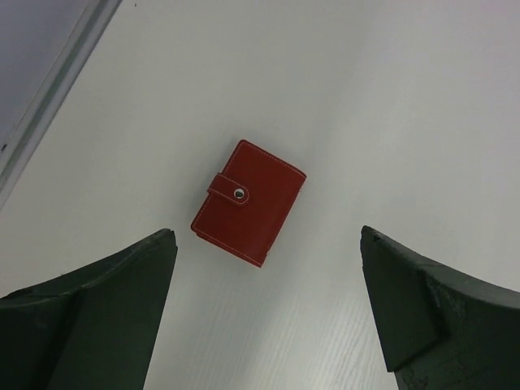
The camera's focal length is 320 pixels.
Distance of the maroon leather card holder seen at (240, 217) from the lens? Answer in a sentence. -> Looking through the camera, the maroon leather card holder is about 0.30 m away.
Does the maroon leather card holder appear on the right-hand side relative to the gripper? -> no
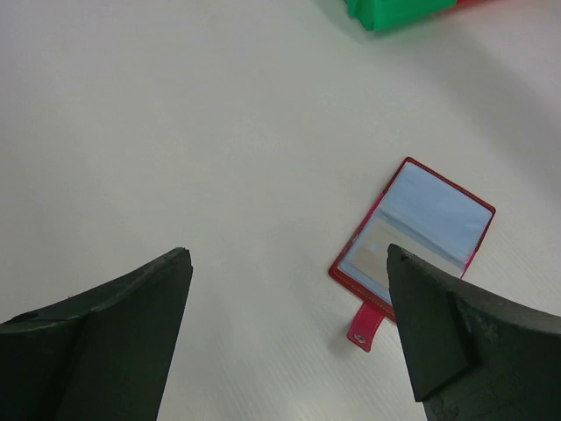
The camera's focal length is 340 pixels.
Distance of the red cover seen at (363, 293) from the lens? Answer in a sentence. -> Looking through the camera, the red cover is about 0.30 m away.
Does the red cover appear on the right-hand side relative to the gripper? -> yes
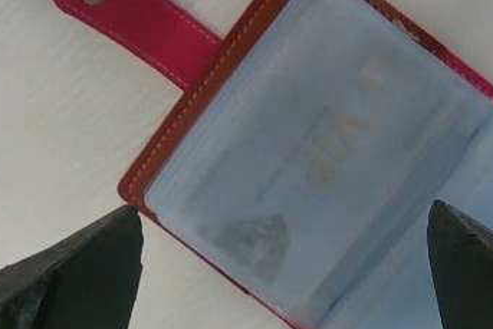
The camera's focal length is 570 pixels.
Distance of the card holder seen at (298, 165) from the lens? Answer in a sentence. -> Looking through the camera, the card holder is about 0.18 m away.
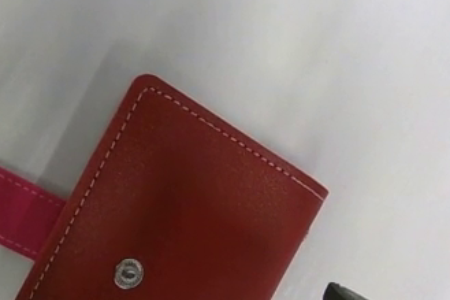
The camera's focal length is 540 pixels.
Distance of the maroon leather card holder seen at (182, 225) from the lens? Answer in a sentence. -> Looking through the camera, the maroon leather card holder is about 0.16 m away.
